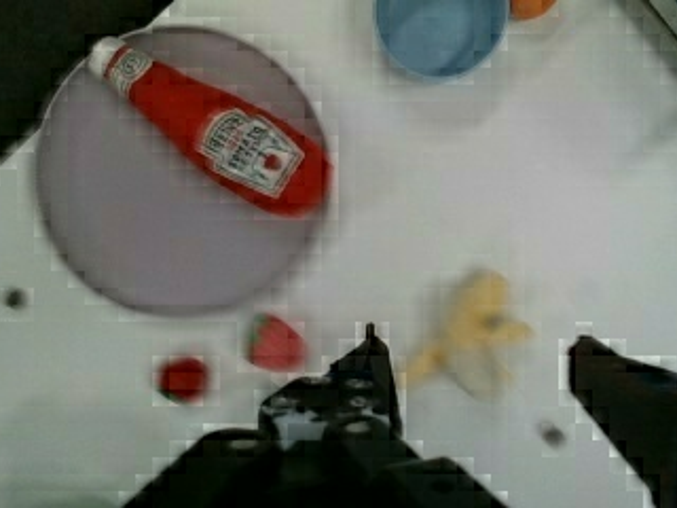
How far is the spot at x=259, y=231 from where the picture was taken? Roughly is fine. 58 cm
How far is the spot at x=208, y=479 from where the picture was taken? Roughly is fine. 9 cm
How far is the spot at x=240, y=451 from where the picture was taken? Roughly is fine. 10 cm
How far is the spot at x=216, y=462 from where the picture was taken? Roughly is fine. 10 cm
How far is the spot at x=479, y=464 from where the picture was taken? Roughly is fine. 58 cm
